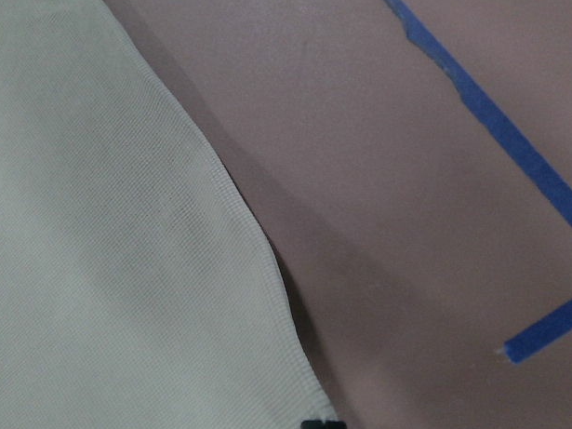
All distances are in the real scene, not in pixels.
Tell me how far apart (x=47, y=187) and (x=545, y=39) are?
0.274 metres

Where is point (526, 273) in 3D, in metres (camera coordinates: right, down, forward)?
(0.105, 0.025, 0.186)

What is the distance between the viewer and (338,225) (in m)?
0.210

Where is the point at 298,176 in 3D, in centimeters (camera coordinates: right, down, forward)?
(0.6, -1.9, 21.7)

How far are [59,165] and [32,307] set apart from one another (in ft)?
0.282

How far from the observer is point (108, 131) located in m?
0.250

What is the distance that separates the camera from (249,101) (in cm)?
22.8

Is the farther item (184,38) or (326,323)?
(184,38)

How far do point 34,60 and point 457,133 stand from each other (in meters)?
0.253

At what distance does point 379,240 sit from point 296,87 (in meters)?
0.088

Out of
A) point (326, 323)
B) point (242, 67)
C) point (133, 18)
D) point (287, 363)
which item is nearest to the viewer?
point (287, 363)

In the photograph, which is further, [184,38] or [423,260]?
[184,38]

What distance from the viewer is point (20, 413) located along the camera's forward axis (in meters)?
0.250

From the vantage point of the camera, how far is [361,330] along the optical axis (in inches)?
8.02

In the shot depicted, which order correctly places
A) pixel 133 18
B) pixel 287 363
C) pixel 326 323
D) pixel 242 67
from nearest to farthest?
pixel 287 363 → pixel 326 323 → pixel 242 67 → pixel 133 18

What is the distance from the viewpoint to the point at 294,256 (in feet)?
0.705

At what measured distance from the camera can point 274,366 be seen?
0.189 meters

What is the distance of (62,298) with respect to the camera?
249 mm

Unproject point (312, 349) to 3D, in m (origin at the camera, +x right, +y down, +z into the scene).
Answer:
(0.013, 0.066, 0.209)

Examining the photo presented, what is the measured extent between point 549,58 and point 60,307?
282mm

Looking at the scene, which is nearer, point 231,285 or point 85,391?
point 231,285

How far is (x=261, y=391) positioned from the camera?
0.194 meters

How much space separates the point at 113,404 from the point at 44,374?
4.8 cm
